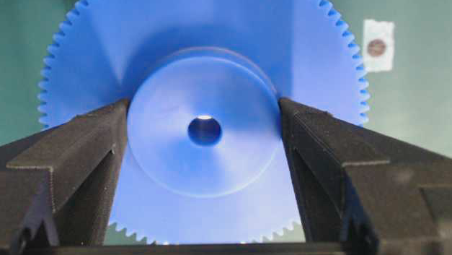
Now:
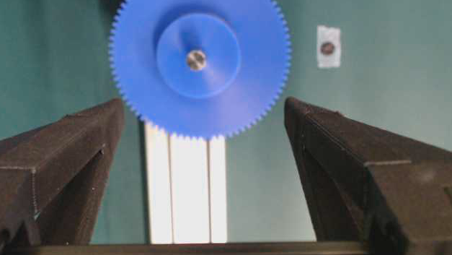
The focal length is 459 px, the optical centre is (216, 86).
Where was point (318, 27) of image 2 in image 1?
[365, 22]
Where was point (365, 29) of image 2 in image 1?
[426, 22]
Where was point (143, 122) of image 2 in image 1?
hidden
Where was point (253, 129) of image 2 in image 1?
hidden
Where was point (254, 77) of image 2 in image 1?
hidden
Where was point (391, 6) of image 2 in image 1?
out of view
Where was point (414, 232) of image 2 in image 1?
on the gripper
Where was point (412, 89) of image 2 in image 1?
out of view
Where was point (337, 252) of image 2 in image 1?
on the gripper
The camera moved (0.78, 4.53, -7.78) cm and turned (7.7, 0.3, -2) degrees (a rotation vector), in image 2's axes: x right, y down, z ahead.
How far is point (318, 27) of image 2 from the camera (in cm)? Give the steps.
Match in image 1: (365, 22)
Lens distortion: small
Corrected for the turn = (365, 22) rotated by (-7.7, -0.3, 2) degrees = (362, 89)
Parallax in y = 89 − 27 = 62 px
Pixels from centre = 89 − 86 = 3 px
Depth = (focal length × move down − pixels from centre × move ahead) ÷ parallax = (459 × 4.53 − 3 × (-7.78)) ÷ 62 = (2079.27 − (-23.34)) ÷ 62 = 2102.61 ÷ 62 = 33.9 cm
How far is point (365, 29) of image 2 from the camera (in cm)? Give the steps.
Match in image 1: (426, 22)
Lens distortion: small
Corrected for the turn = (426, 22) rotated by (-7.7, -0.3, 2) degrees = (422, 91)
Parallax in y = 91 − 29 = 62 px
Pixels from centre = 91 − 86 = 5 px
Depth = (focal length × move down − pixels from centre × move ahead) ÷ parallax = (459 × 4.53 − 5 × (-7.78)) ÷ 62 = (2079.27 − (-38.9)) ÷ 62 = 2118.17 ÷ 62 = 34.2 cm
